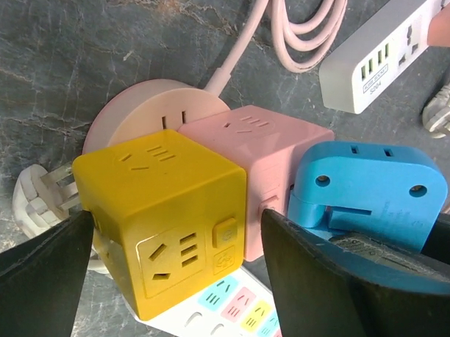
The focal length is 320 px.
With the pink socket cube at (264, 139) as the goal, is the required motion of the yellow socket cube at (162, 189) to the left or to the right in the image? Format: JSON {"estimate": "right"}
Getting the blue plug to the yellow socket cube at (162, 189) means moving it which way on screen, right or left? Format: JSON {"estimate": "left"}
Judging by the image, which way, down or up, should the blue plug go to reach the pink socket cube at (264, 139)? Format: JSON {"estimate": "up"}
